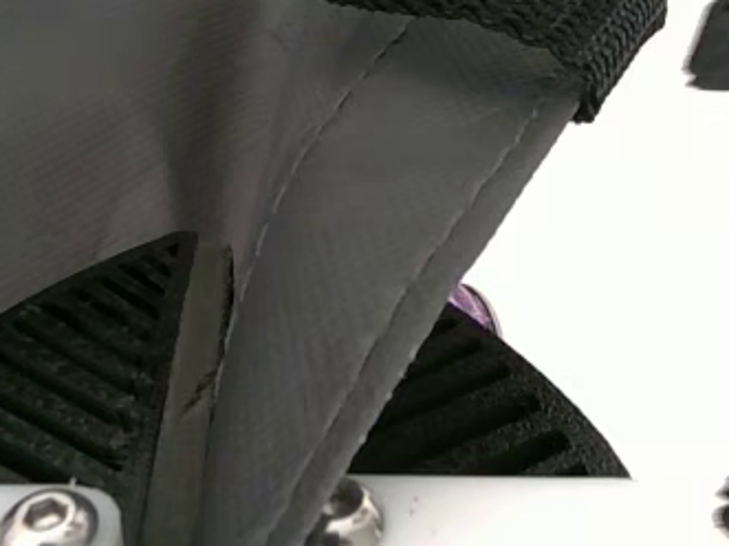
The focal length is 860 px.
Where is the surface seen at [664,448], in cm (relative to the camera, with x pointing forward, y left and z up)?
(43.9, -14.5, -8.4)

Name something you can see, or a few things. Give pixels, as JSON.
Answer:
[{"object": "bag", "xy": [360, 221]}]

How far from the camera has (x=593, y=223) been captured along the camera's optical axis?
17.11 inches

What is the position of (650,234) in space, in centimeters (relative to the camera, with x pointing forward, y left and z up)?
(45.1, -14.6, 2.1)

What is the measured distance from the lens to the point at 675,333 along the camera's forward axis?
0.451 m

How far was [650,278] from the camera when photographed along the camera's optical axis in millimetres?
447

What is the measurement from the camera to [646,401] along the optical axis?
0.437 meters

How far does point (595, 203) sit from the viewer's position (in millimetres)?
436

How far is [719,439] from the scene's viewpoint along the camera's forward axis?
0.457 m

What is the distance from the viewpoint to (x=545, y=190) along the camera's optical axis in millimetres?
422

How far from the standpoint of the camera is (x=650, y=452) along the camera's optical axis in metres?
0.435
